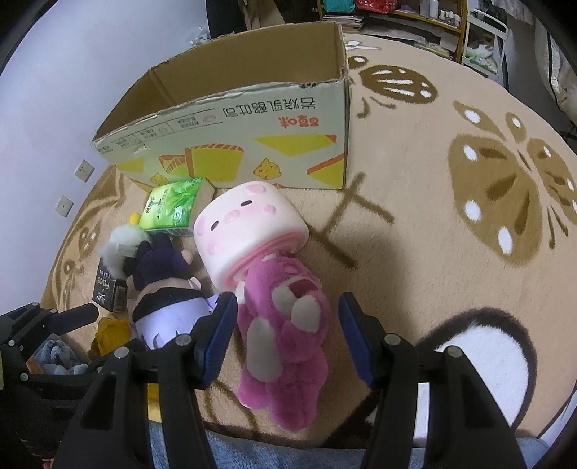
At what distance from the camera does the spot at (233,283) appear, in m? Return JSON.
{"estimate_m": 0.15}
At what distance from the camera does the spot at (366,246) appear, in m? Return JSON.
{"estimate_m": 0.17}
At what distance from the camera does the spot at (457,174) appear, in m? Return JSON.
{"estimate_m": 0.17}
